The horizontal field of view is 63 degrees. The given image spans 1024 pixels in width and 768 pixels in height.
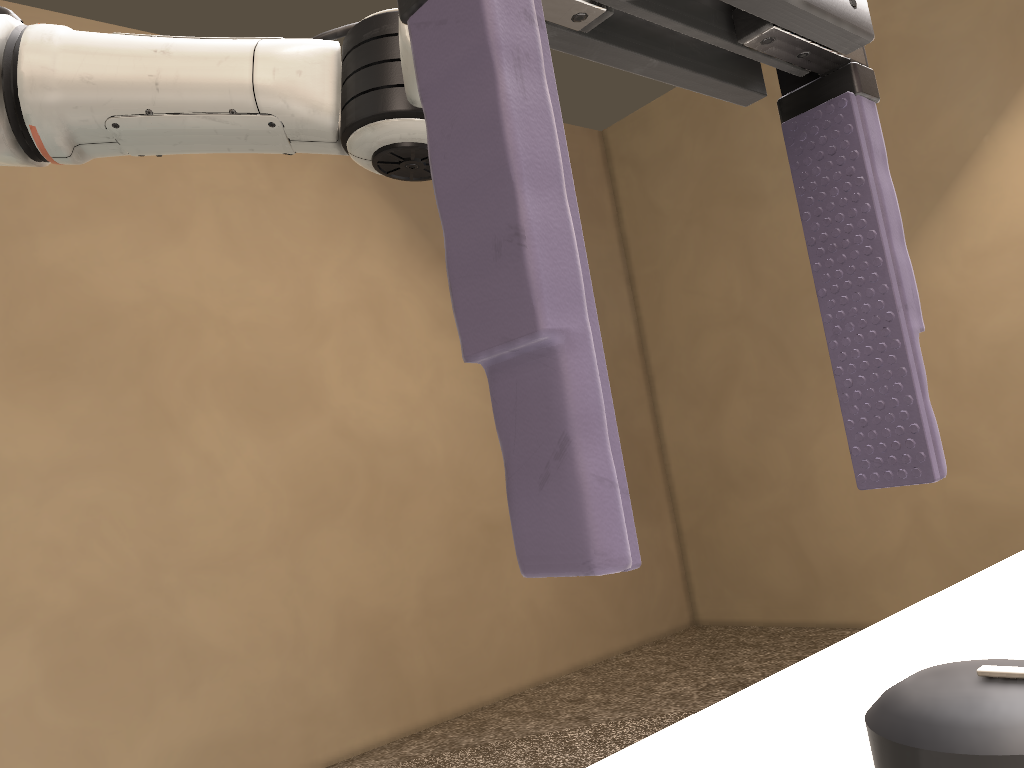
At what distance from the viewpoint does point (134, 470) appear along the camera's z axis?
2.638 meters

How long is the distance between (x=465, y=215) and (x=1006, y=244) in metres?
3.422

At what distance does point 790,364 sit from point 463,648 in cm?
185.7

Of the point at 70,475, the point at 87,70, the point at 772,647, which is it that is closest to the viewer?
the point at 87,70

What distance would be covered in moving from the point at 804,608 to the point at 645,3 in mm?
3881

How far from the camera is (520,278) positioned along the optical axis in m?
0.154

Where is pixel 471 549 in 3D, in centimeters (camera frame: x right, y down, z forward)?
(-16.4, 66.9, 340.2)

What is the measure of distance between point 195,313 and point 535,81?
291.7 cm

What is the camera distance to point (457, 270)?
16.8 cm

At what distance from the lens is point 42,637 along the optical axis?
2.390 meters

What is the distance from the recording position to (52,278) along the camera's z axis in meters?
2.597

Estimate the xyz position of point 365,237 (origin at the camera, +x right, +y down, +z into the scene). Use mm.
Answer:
(-588, -588, 3375)

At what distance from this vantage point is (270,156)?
10.407 feet

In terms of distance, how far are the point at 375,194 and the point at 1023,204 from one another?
95.56 inches

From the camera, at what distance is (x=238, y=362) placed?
2.928 metres

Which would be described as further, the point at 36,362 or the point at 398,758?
the point at 398,758

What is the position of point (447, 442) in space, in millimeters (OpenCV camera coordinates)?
(-263, 239, 3432)

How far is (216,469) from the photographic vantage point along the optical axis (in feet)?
9.199

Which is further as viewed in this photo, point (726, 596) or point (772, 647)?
point (726, 596)

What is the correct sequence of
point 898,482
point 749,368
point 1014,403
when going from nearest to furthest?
point 898,482
point 1014,403
point 749,368

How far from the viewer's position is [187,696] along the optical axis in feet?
8.546

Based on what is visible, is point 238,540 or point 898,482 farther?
point 238,540

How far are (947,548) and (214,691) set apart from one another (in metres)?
2.707
